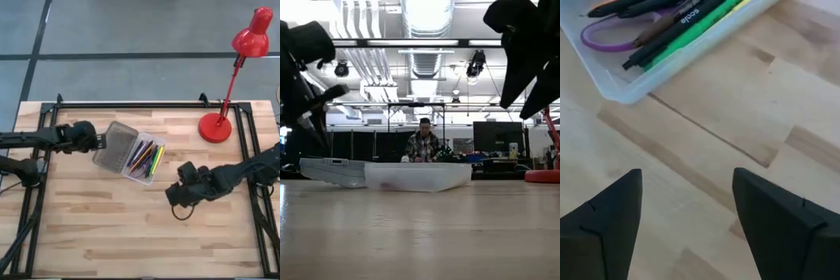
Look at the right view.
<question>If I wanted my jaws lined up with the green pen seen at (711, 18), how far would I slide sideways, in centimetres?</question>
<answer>2.5 centimetres to the right, roughly.</answer>
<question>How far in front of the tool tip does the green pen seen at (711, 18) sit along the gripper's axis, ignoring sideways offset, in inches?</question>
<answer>Estimated 5.9 inches.</answer>
